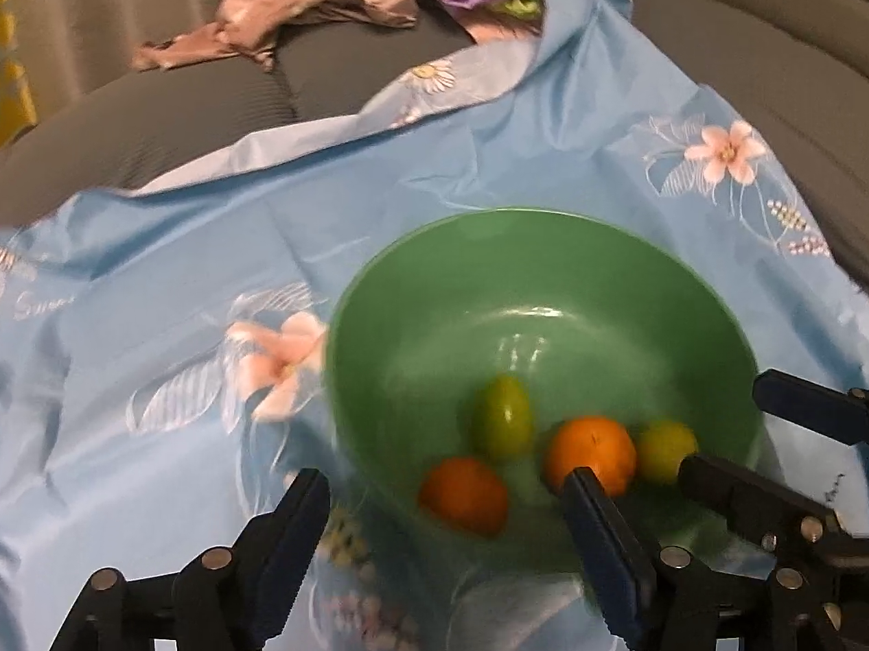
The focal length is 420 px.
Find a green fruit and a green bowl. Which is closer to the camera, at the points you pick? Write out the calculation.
Green fruit: at (504, 412), depth ~ 20.5 cm
Green bowl: at (603, 325), depth ~ 26.7 cm
Comparison: 20.5 < 26.7
Closer: green fruit
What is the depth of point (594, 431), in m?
0.190
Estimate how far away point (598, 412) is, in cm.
24.1
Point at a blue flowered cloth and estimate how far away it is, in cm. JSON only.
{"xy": [114, 387], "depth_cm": 24.0}
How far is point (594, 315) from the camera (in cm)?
26.8
